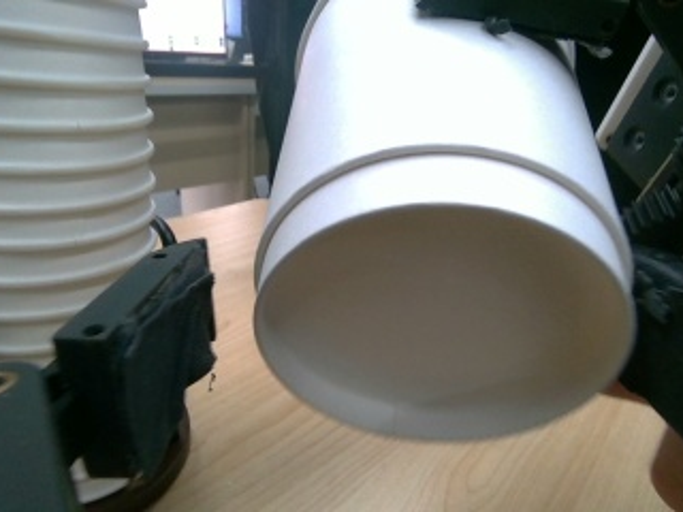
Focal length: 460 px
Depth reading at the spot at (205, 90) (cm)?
~174.9 centimeters
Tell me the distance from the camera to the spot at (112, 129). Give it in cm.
~17.0 centimeters
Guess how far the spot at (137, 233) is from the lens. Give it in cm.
~19.7 centimeters
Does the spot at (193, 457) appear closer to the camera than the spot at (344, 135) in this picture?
No
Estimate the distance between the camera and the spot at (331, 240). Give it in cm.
~7.9 centimeters
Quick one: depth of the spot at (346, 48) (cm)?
~10.5 centimeters
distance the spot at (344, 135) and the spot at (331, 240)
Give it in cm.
~2.1 centimeters
